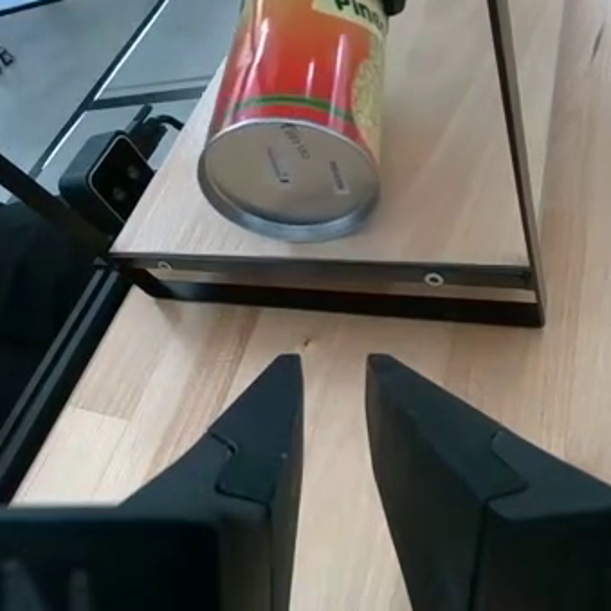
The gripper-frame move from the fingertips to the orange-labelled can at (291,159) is 0.9 cm left, 2.3 cm up and 12.9 cm forward.
